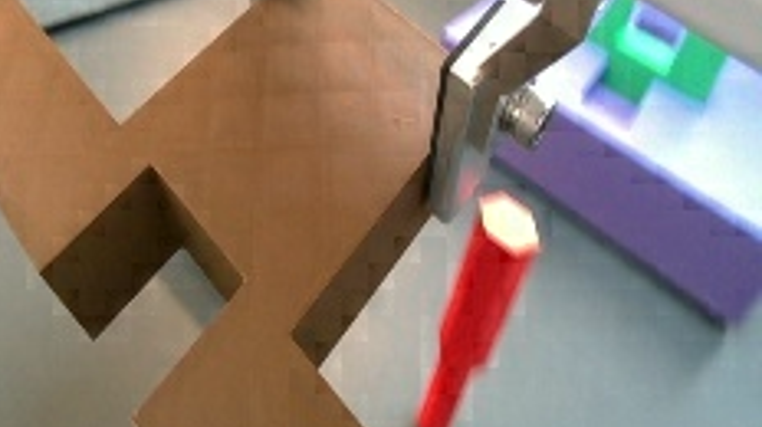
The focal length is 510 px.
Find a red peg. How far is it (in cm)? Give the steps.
Pixel: (474, 316)
Edges: (444, 311), (500, 329)
Size in the image = sqrt((500 - 444)**2 + (329 - 311)**2) = 59 px
Real size ~ 2.2 cm
Distance from the camera = focal length * real size / size in the image = 510 * 2.2 / 59 = 19.0 cm
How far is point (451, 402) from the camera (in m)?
0.226
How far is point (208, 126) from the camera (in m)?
0.131
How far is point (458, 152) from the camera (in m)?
0.119
